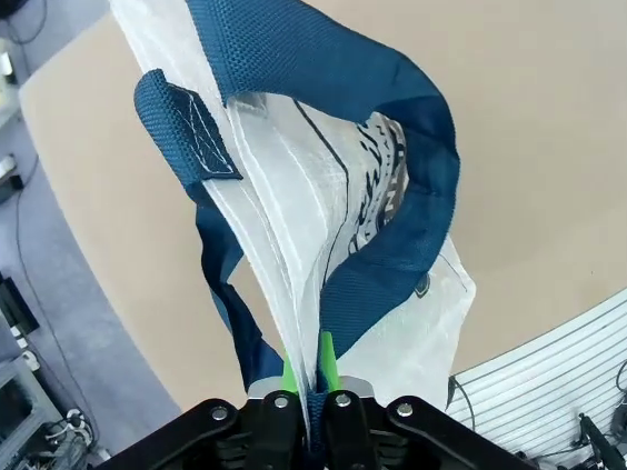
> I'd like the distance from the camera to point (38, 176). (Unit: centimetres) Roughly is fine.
137 cm.
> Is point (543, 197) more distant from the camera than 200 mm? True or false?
True.
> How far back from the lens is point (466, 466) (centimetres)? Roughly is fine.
8 cm.
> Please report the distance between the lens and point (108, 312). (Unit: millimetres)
1513 mm.
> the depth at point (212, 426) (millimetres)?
91 mm.
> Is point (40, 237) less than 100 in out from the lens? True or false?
True.
